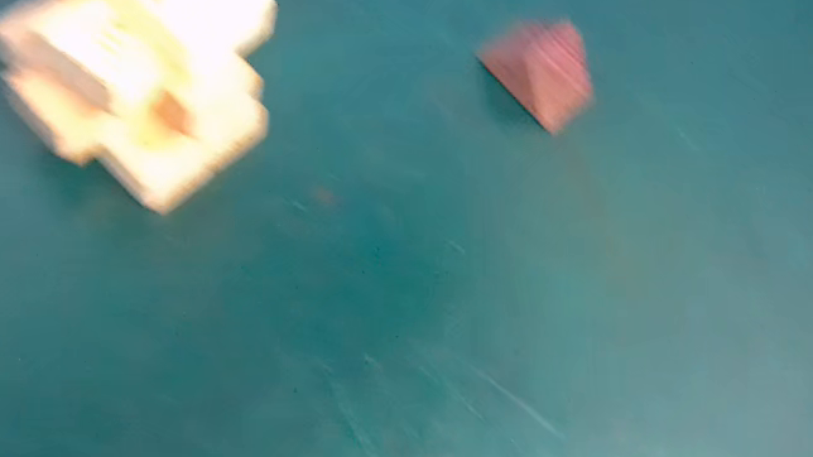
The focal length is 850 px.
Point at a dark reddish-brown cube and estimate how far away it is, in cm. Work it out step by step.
Position in the image: (538, 59)
Edge pixels: (512, 28), (585, 105)
Size in the image = sqrt((585 - 512)**2 + (105 - 28)**2) = 106 px
Real size ~ 4.0 cm
Depth = focal length * real size / size in the image = 850 * 4.0 / 106 = 32.1 cm
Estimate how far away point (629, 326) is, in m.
0.31
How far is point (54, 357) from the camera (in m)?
0.26
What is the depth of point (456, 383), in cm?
28.5
